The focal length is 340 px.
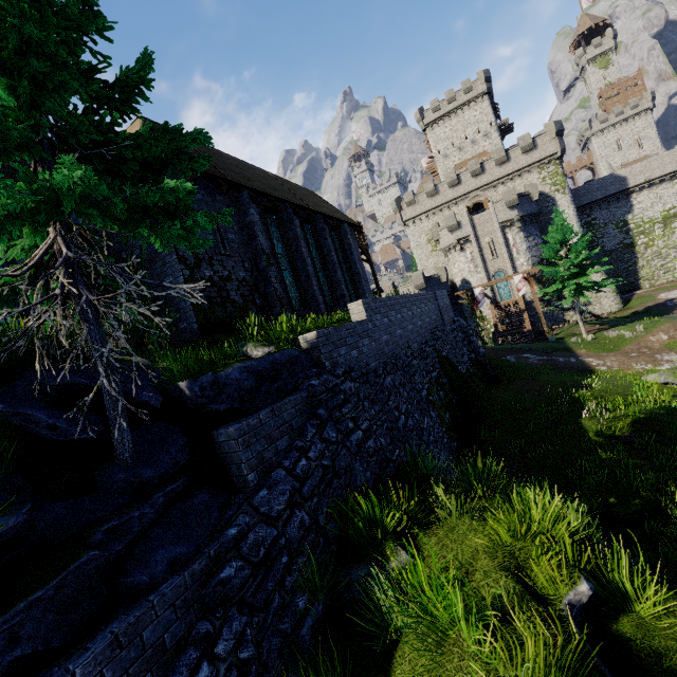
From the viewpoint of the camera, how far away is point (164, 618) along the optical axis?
367 cm

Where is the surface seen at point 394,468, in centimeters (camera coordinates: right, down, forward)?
(132, 309, 807)

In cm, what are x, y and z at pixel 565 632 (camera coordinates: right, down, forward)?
(229, 297, 342)

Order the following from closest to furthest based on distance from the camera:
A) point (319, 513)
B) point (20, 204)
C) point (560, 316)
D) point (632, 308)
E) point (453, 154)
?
1. point (20, 204)
2. point (319, 513)
3. point (632, 308)
4. point (560, 316)
5. point (453, 154)

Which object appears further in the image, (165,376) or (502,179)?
(502,179)

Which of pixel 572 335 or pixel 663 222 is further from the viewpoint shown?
pixel 663 222

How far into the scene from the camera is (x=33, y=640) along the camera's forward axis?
2.90m

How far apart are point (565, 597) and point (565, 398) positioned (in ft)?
46.7

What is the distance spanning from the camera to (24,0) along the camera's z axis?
355 centimetres

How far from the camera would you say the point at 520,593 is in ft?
12.2

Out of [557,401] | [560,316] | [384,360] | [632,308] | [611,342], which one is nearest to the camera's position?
[384,360]

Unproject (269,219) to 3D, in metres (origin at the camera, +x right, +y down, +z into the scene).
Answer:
(-3.15, -5.41, 15.39)

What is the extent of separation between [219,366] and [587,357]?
2569 centimetres

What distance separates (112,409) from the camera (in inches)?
182

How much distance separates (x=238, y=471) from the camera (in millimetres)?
5160

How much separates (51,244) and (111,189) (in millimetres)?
1102

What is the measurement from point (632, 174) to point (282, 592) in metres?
59.7

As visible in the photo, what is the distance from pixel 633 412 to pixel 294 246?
1570 centimetres

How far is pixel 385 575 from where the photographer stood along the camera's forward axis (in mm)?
4430

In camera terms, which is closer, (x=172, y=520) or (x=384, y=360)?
(x=172, y=520)

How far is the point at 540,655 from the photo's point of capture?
301 cm

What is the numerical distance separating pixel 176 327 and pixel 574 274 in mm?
31538

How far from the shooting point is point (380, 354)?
10461 mm
